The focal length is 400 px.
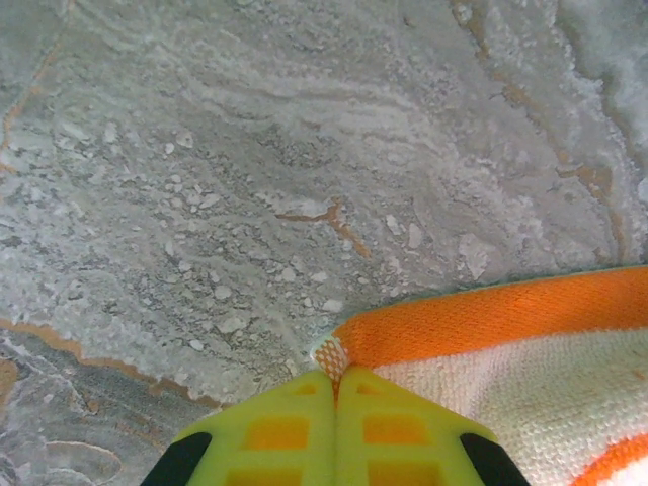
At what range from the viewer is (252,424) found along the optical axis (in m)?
0.068

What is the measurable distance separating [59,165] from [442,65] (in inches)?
3.10

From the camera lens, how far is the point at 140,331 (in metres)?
0.085

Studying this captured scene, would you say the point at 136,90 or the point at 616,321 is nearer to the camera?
the point at 136,90

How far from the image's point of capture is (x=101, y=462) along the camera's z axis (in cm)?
9.0

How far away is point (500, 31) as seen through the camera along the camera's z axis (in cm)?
8.2

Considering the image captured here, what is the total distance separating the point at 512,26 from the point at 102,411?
12.1 centimetres

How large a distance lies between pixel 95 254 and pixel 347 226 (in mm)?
52

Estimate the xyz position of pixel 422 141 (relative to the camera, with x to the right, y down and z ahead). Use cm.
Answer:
(2.0, -2.2, 8.5)

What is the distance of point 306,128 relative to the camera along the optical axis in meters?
0.081

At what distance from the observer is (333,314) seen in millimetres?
90

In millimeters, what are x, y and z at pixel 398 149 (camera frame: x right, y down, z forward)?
(15, -20, 84)

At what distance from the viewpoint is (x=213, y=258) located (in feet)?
0.274

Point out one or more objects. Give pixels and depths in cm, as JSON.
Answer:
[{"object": "orange-and-white towel", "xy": [505, 344], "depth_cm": 9.5}]

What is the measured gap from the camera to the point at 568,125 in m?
0.089

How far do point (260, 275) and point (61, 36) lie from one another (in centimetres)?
5.8
